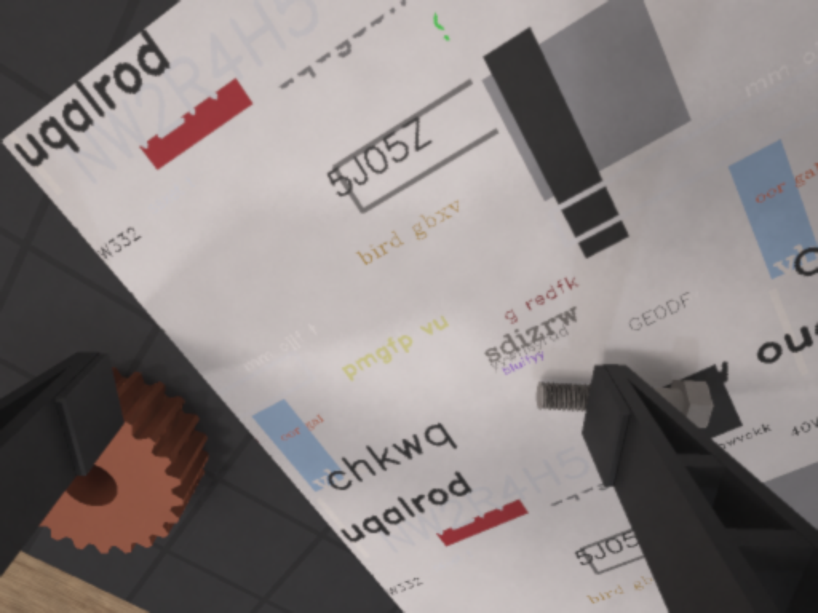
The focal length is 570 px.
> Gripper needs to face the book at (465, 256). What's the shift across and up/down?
Right: 2.2 cm, up: 2.5 cm.
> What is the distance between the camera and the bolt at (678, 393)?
Roughly 11.7 cm.
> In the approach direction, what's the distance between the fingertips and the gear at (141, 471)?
Roughly 1.6 cm.
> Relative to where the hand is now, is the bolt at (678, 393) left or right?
Right.
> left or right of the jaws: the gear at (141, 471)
Left.
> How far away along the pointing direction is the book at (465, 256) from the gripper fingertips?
Roughly 1.1 cm.
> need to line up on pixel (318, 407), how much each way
Left: 0.9 cm, down: 1.1 cm.
